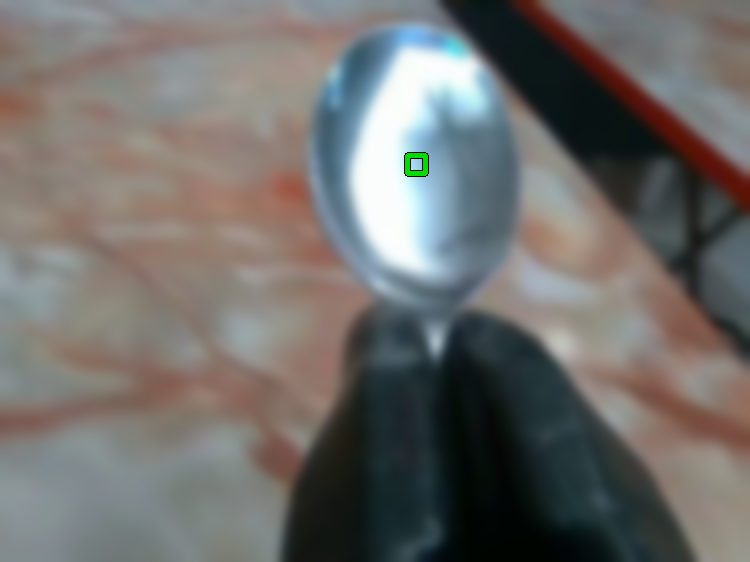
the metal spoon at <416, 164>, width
roughly 0.045 metres
